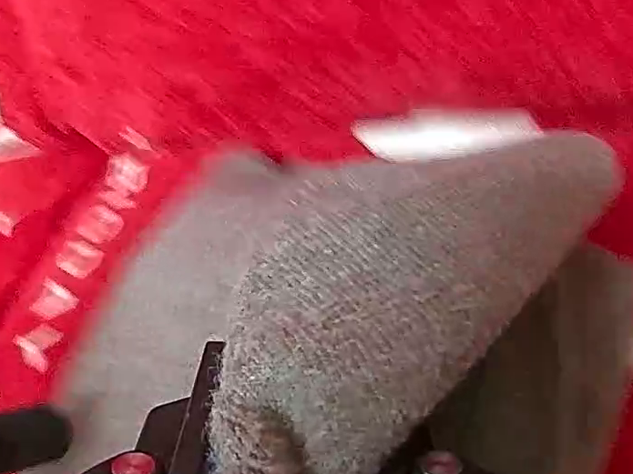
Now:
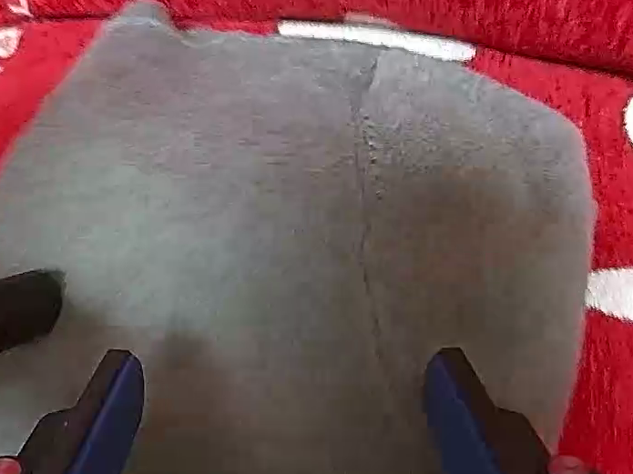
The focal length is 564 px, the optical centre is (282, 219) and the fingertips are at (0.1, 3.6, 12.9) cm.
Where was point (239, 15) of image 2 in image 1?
[324, 132]
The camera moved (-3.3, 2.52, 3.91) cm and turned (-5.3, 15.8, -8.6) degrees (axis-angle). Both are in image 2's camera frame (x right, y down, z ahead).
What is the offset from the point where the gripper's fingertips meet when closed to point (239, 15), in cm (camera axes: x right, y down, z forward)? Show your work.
In image 1: (324, 132)
Lens distortion: too large to triangulate
Estimated depth ≈ 29.9 cm
Right of the camera ≈ -2.4 cm
Down from the camera ≈ -11.4 cm
From the fingertips = (right, down, depth) - fingertips = (-2.4, -11.4, 29.9) - (0.1, 3.6, 12.9) = (-2.5, -15.0, 17.0) cm
Between the fingers? no
